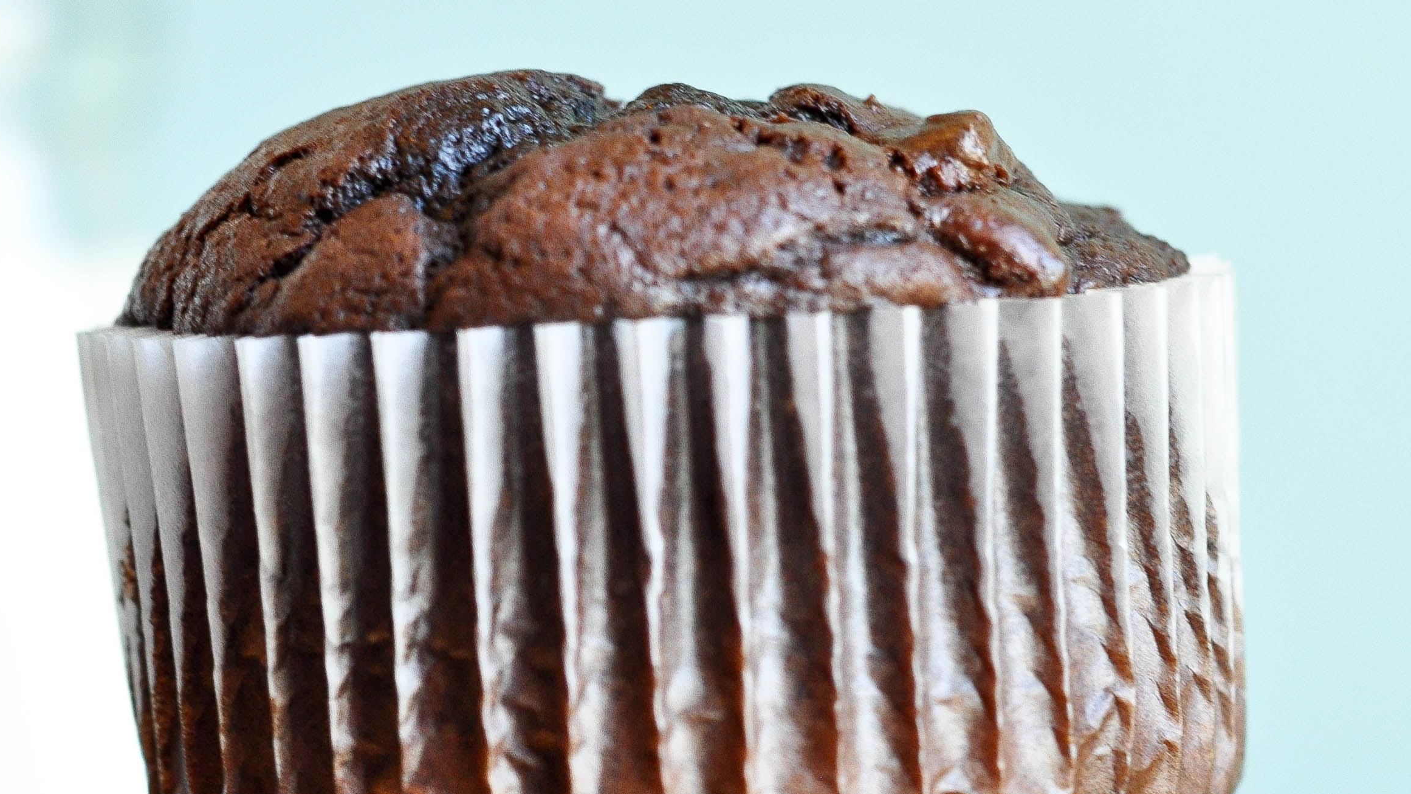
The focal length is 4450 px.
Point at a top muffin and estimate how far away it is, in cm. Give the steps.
Location: (617, 215)
Opposite edges: (147, 254), (1172, 247)
Size in the image = √((1172 − 147)² + (254 − 247)²) = 1025 px
Real size ≈ 6.1 cm
Distance = focal length × real size / size in the image = 4450 × 6.1 / 1025 = 26.5 cm
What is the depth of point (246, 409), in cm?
26.4
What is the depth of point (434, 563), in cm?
26.0
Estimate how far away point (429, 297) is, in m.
0.26
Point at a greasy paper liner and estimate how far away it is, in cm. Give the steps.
Location: (677, 585)
Opposite edges: (122, 616), (1232, 562)
Size in the image = √((1232 − 122)² + (616 − 562)²) = 1111 px
Real size ≈ 6.5 cm
Distance = focal length × real size / size in the image = 4450 × 6.5 / 1111 = 26.0 cm
